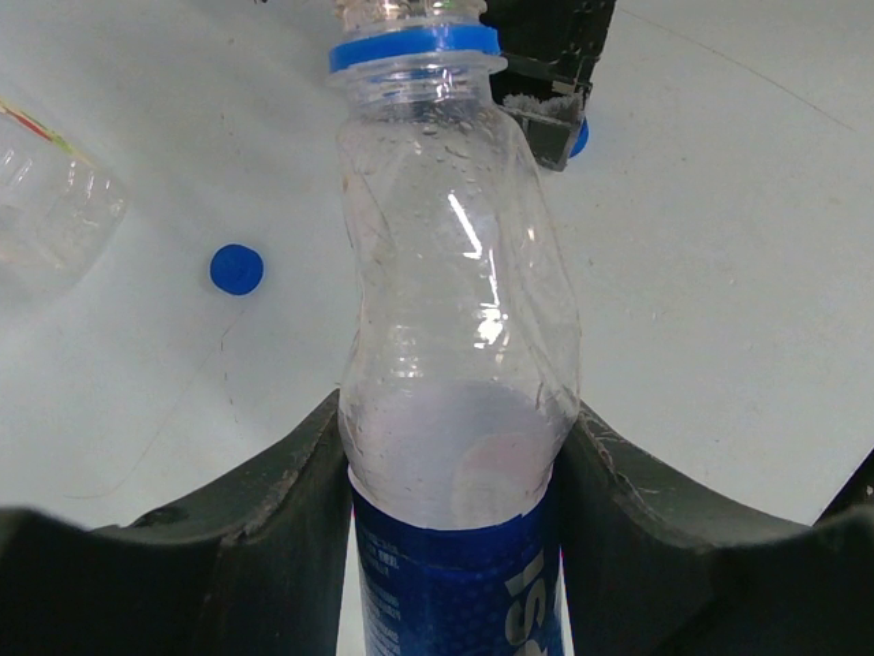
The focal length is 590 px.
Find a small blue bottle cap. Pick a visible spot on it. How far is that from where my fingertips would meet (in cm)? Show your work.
Where the fingertips would meet: pixel (460, 399), depth ~ 14.9 cm
Small blue bottle cap: pixel (238, 265), depth ~ 35.8 cm
Ahead = object depth - fingertip depth = 35.8 - 14.9 = 20.9 cm
Right of the fingertips ~ -13.9 cm
Down from the fingertips ~ -5.6 cm
Distance = sqrt(ahead**2 + right**2 + down**2) = sqrt(20.9**2 + (-13.9)**2 + (-5.6)**2) = 25.7 cm
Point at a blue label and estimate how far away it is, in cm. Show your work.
Pixel: (459, 586)
Edge pixels: (362, 574), (557, 574)
Size in the image = 557 - 362 = 195 px
Real size ~ 3.7 cm
Depth = focal length * real size / size in the image = 590 * 3.7 / 195 = 11.2 cm
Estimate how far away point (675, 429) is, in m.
0.289
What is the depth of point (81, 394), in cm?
37.7
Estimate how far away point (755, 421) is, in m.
0.281
